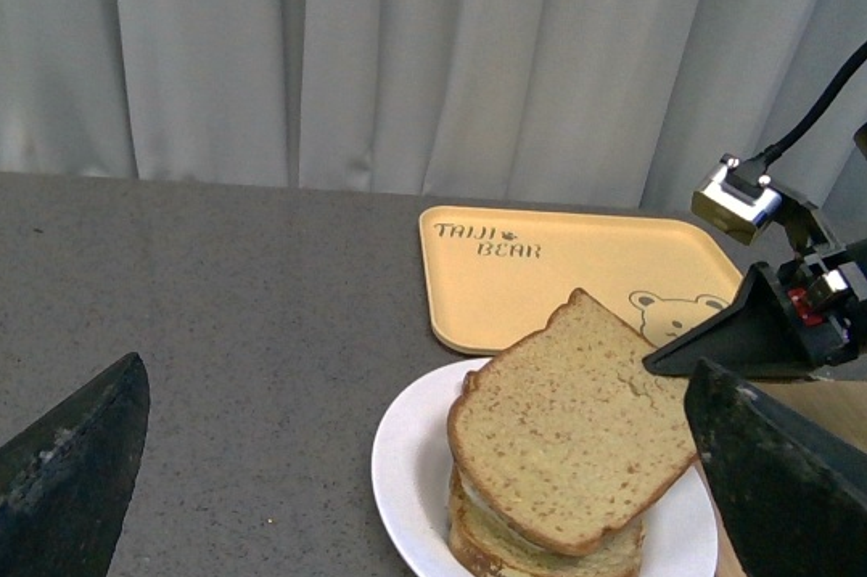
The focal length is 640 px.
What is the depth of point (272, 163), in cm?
72.8
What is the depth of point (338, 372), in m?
0.494
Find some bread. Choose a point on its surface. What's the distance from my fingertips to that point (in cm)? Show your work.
Where the fingertips would meet: at (418, 376), depth ≈ 10.2 cm
Bread: at (570, 439), depth ≈ 35.4 cm
Ahead = object depth − fingertip depth = 35.4 − 10.2 = 25.2 cm
Right of the fingertips ≈ 11.0 cm
Down from the fingertips ≈ 8.1 cm
Straight-line distance = √(ahead² + right² + down²) = √(25.2² + 11.0² + 8.1²) = 28.7 cm
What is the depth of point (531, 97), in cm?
68.1
